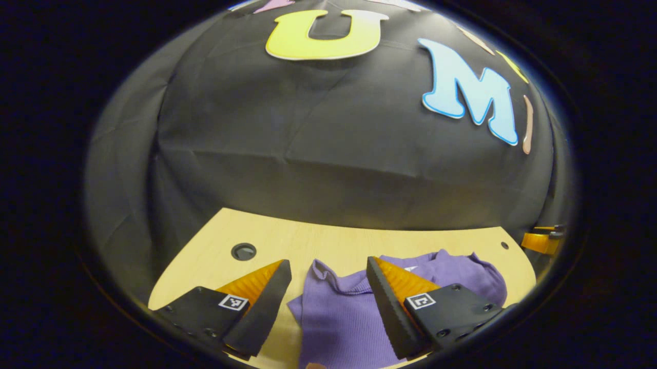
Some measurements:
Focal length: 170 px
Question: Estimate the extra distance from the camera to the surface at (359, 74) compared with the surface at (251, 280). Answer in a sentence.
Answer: The distance from the camera to the surface at (359, 74) exceeds that to the surface at (251, 280) by 0.098 m.

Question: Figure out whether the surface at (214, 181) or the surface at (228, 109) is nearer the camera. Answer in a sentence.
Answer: Comparing the surface at (228, 109) with the surface at (214, 181), the nearer to the camera is the surface at (228, 109).

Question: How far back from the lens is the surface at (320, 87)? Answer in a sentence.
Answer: From the lens, the surface at (320, 87) is about 0.212 m away.

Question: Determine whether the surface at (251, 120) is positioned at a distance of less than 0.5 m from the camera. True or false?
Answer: true

